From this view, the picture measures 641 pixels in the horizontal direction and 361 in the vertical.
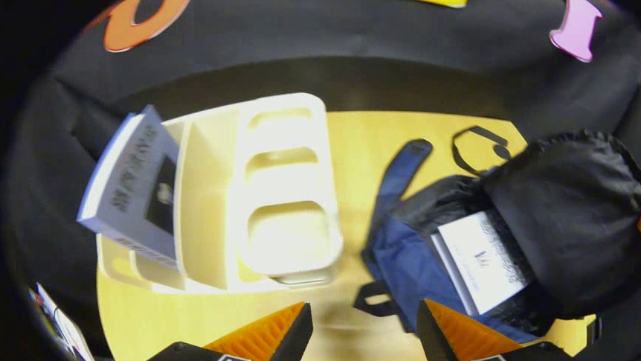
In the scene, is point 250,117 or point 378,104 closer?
point 250,117

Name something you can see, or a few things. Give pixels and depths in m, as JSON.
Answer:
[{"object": "bookshelf", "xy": [253, 192], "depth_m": 0.251}, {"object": "schoolbag", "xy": [410, 266], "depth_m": 0.303}]

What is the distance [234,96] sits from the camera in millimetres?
473

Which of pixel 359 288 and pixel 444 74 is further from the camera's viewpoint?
pixel 444 74

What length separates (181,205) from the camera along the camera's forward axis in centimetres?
25.8

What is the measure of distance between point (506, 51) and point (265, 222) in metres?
0.574

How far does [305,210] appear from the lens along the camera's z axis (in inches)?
9.56

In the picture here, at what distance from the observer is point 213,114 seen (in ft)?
0.945

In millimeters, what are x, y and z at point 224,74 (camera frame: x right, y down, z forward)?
(-209, -249, 413)

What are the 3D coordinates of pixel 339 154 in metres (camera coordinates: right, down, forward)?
(0.037, -0.060, 0.473)

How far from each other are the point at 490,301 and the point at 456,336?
0.894 ft

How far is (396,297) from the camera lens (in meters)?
0.278

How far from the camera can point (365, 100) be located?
0.513m

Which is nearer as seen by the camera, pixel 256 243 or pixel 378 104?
pixel 256 243

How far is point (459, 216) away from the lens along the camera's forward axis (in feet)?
1.114

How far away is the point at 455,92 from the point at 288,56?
1.277 feet

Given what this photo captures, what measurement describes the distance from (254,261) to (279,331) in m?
0.129

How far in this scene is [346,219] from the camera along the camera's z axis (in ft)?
1.249
